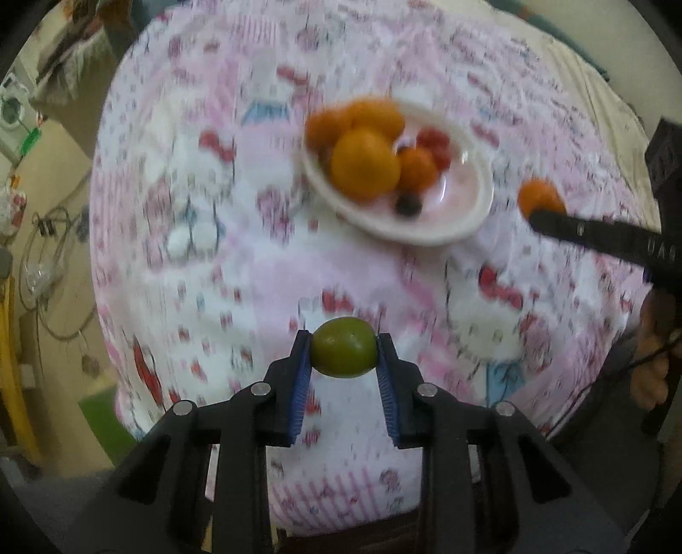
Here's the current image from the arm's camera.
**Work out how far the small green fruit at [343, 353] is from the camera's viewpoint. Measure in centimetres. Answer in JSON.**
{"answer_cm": 10.9}

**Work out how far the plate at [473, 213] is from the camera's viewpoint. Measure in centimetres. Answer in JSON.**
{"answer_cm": 22.4}

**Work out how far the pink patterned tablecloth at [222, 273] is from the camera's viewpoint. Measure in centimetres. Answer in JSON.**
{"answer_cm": 17.9}

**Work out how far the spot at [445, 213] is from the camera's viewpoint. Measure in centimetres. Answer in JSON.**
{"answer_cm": 23.9}

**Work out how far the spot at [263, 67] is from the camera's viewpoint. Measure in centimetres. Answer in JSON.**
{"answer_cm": 26.5}

